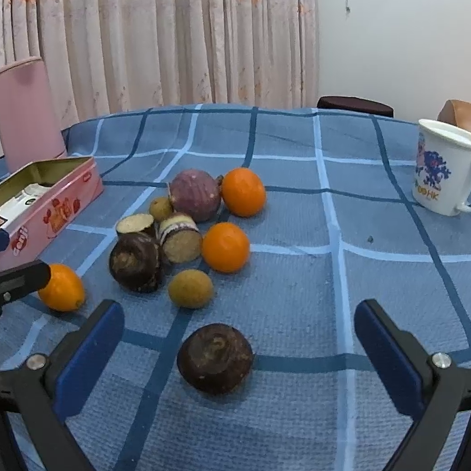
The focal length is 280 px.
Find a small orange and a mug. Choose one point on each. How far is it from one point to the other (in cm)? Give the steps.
Small orange: at (224, 249), depth ≈ 19.7 cm
Mug: at (449, 163), depth ≈ 23.1 cm
Offset in the image plane ≈ 25.2 cm
Depth offset = 23.1 - 19.7 = 3.4 cm
Distance = sqrt(offset in the image plane^2 + depth offset^2) = sqrt(25.2^2 + 3.4^2) = 25.4 cm
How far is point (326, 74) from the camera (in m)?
2.23
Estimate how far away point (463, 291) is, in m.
0.17
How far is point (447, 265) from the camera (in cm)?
19.7
